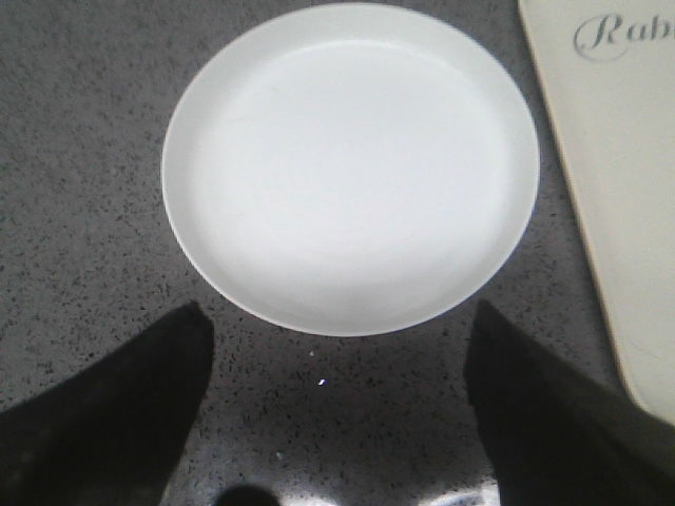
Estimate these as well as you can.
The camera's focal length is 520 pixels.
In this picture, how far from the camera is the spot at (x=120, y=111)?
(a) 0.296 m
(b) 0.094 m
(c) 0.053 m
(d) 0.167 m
a
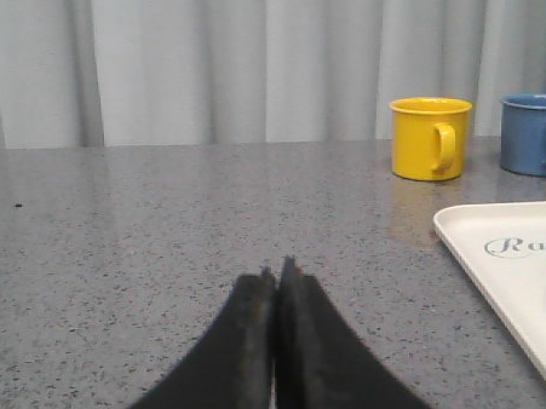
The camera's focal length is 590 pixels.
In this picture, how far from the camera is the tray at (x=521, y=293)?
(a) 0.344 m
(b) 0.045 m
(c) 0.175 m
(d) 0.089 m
a
